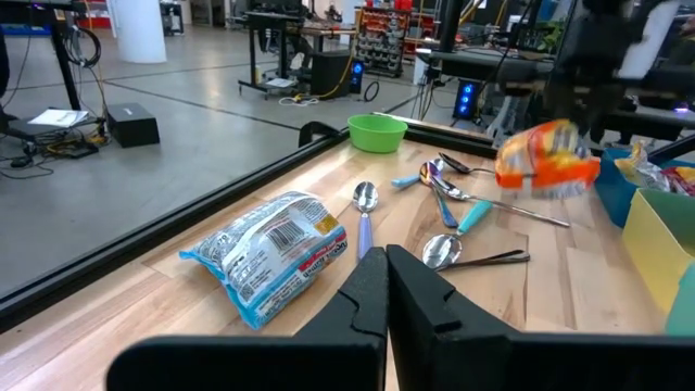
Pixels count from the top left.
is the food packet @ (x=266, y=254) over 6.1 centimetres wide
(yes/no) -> Yes.
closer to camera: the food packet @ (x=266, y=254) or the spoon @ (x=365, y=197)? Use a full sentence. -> Of the spoon @ (x=365, y=197) and the food packet @ (x=266, y=254), the one nearer the lens is the food packet.
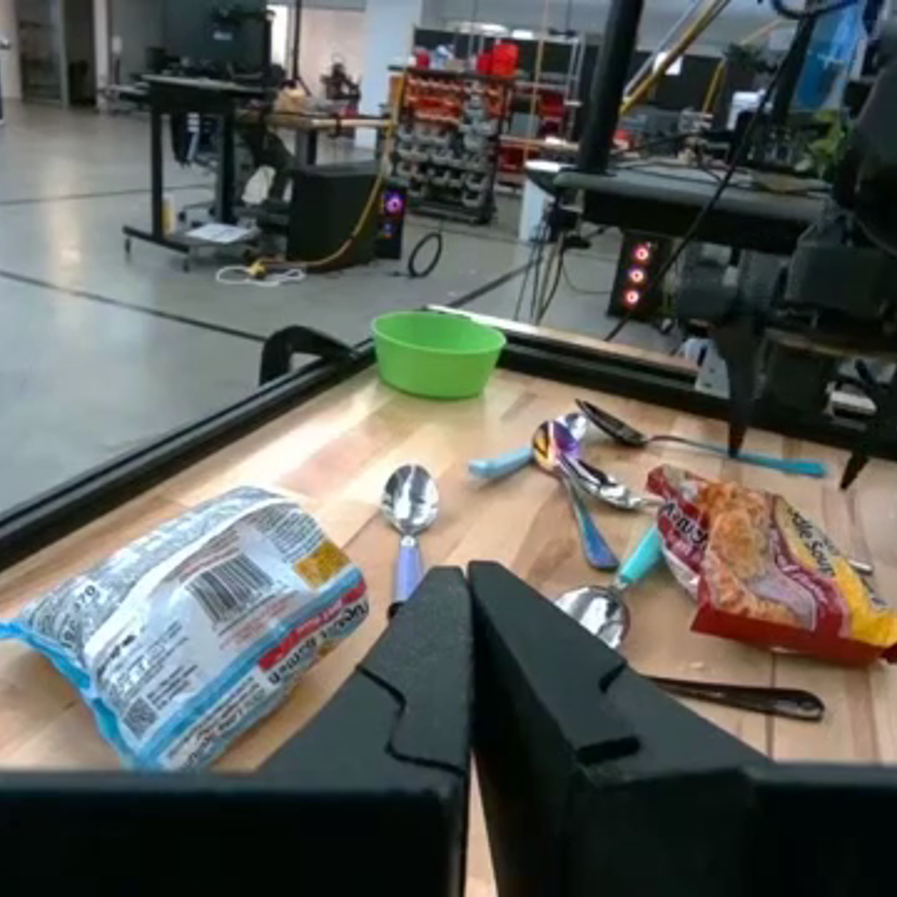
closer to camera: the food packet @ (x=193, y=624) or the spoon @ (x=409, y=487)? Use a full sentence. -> Of the spoon @ (x=409, y=487) and the food packet @ (x=193, y=624), the one nearer the lens is the food packet.
